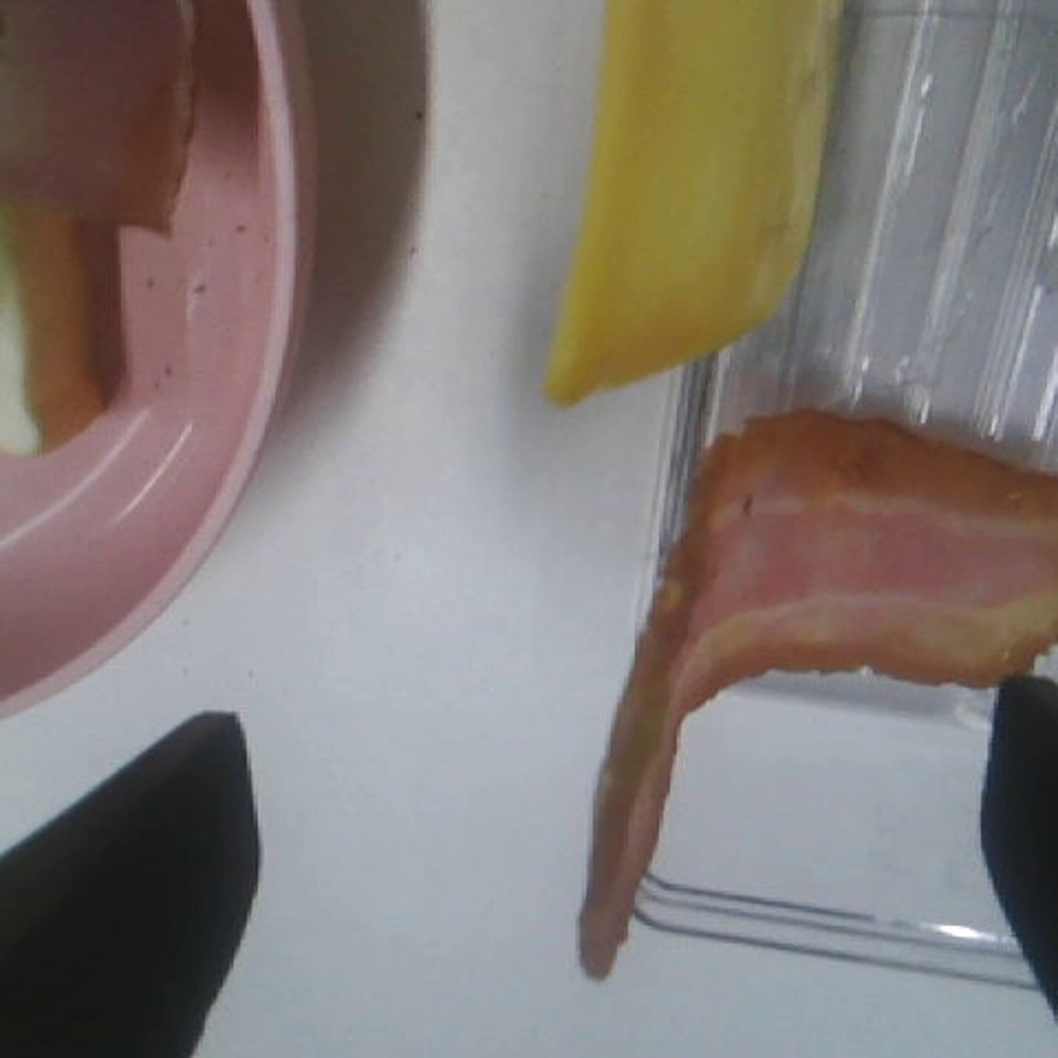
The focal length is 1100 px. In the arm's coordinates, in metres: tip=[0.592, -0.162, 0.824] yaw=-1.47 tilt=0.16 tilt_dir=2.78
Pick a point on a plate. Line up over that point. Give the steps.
Plate: at (34, 563)
Where the gripper would land: (623, 444)
Gap right in the picture ≈ -0.105 m
Gap up in the picture ≈ -0.024 m
Picture right, in the arm's axes = (cos(yaw), sin(yaw)) = (cos(-1.47), sin(-1.47)) = (0.101, -0.995)
Picture up, in the arm's axes = (-sin(yaw), cos(yaw)) = (0.995, 0.101)
Move = gap right · picture right + gap up · picture up = -0.105 · (0.101, -0.995) + (-0.024) · (0.995, 0.101) = (-0.034, 0.102) m
Target = tip + move = (0.592, -0.162) + (-0.034, 0.102) = (0.558, -0.060) m
Length of the move = √((-0.034)² + 0.102²) = 0.108 m
Lined up already (within 0.02 m)? 0.108 ≥ 0.02, so no
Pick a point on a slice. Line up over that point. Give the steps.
Slice: at (847, 545)
Where the gripper would land: (623, 444)
Gap right in the picture ≈ 0.037 m
Gap up in the picture ≈ -0.009 m
Picture right, in the arm's axes = (cos(yaw), sin(yaw)) = (cos(-1.47), sin(-1.47)) = (0.101, -0.995)
Picture up, in the arm's axes = (-sin(yaw), cos(yaw)) = (0.995, 0.101)
Move = gap right · picture right + gap up · picture up = 0.037 · (0.101, -0.995) + (-0.009) · (0.995, 0.101) = (-0.005, -0.038) m
Target = tip + move = (0.592, -0.162) + (-0.005, -0.038) = (0.587, -0.200) m
Length of the move = √((-0.005)² + (-0.038)²) = 0.038 m
Lined up already (within 0.02 m)? 0.038 ≥ 0.02, so no
